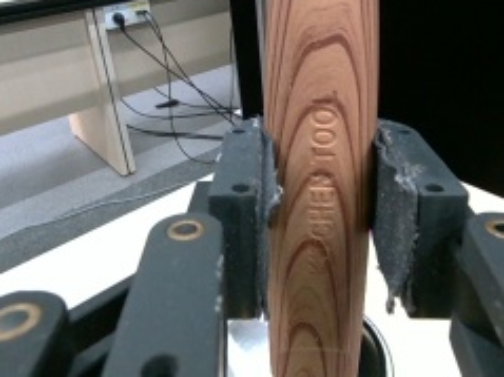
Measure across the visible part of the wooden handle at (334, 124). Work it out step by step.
Real size: about 2.2 cm
Edge pixels: (266, 124), (374, 124)
Size in pixels = 374 - 266 = 108 px
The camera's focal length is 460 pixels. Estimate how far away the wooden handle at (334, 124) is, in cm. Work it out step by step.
Distance = focal length * real size / size in pixels = 460 * 2.2 / 108 = 9.4 cm
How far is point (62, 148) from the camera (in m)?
1.93
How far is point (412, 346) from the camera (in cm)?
37.1
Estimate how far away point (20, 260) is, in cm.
132.5
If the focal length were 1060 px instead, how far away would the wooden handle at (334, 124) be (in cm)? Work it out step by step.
Distance = focal length * real size / size in pixels = 1060 * 2.2 / 108 = 21.6 cm
